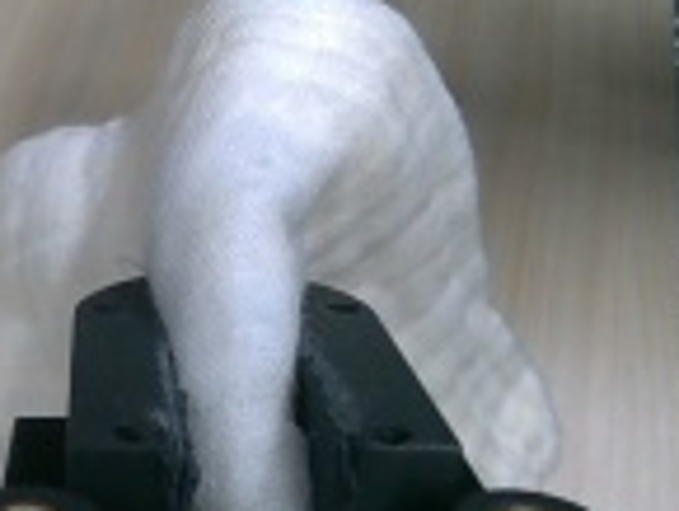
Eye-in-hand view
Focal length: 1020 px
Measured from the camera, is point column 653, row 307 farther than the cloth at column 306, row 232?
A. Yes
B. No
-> A
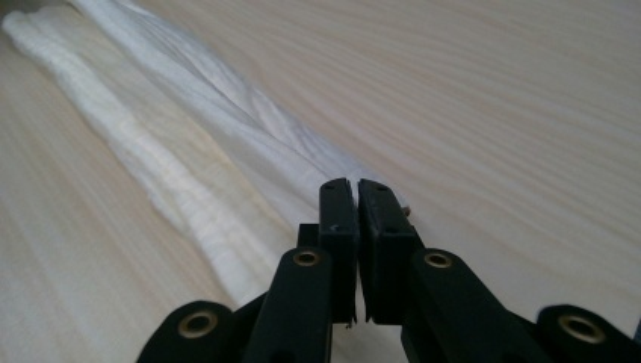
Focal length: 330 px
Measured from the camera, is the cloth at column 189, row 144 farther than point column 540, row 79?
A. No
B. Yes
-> A
